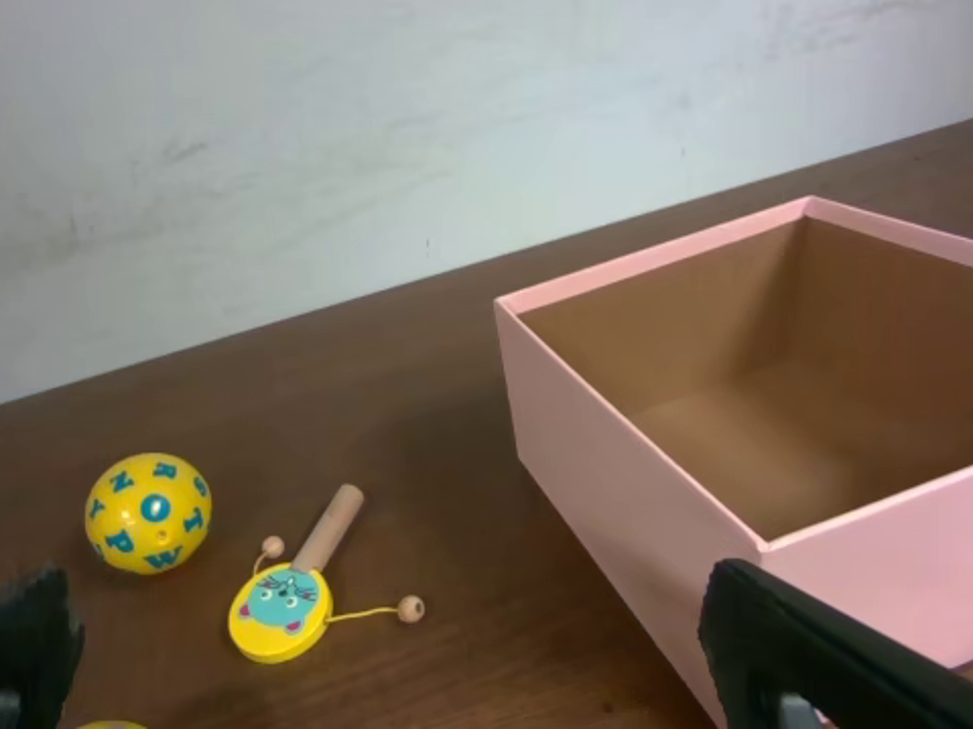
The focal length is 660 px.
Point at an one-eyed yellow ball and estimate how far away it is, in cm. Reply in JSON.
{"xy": [147, 516], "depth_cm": 32.7}
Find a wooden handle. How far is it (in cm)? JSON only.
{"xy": [328, 533], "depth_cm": 34.3}
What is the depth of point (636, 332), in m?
0.356
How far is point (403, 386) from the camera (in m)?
0.477
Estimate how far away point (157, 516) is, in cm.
32.9
